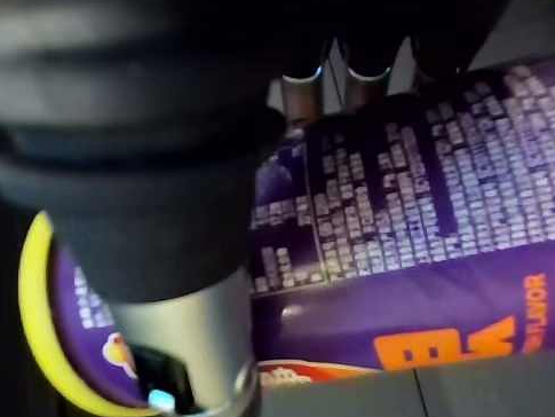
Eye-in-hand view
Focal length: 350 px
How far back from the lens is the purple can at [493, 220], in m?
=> 0.076 m
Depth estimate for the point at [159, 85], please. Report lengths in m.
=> 0.042 m
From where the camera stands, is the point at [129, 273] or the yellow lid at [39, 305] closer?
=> The point at [129, 273]
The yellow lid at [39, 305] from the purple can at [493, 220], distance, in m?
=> 0.115 m
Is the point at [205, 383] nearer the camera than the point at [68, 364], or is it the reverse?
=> The point at [205, 383]
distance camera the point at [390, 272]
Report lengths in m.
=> 0.081 m
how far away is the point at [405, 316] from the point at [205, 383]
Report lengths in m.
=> 0.047 m
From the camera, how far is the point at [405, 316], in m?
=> 0.080 m
